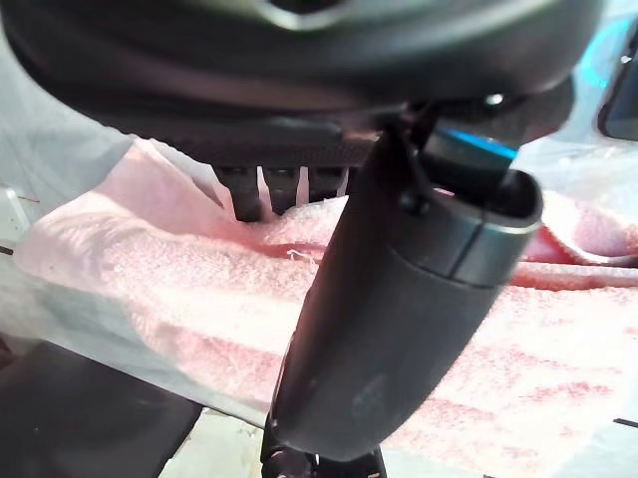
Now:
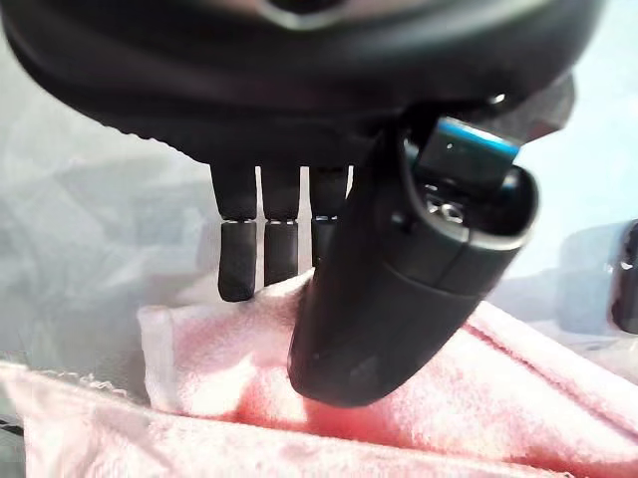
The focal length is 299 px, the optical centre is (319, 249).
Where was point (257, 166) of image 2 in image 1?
on the gripper
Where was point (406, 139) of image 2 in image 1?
on the gripper
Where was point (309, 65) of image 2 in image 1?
on the gripper
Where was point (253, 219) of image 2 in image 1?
moved
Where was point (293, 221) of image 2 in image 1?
moved
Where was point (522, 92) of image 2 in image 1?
on the gripper
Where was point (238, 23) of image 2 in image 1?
on the gripper
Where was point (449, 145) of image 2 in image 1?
on the gripper
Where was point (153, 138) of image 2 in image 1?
on the gripper
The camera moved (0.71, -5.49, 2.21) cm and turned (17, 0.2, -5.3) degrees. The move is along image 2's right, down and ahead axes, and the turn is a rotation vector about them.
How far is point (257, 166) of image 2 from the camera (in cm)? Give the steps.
Same point in image 1: it moves with the camera, so can't triangulate
Depth ≈ 5.5 cm
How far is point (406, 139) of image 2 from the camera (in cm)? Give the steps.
Same point in image 1: it moves with the camera, so can't triangulate
Depth ≈ 6.3 cm
